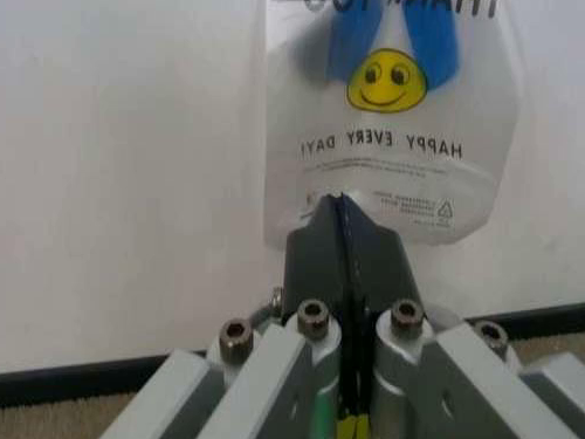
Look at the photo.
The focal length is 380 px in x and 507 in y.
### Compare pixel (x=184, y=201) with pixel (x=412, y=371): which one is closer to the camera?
pixel (x=412, y=371)

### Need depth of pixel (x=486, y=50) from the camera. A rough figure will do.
42cm

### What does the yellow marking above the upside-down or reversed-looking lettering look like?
It is a yellow smiley face with dark eyes and a curved smile.

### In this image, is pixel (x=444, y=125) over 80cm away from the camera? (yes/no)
no

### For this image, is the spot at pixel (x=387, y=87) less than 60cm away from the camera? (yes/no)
yes

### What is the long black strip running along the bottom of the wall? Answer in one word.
Baseboard

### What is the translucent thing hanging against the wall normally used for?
Carrying purchases or other items

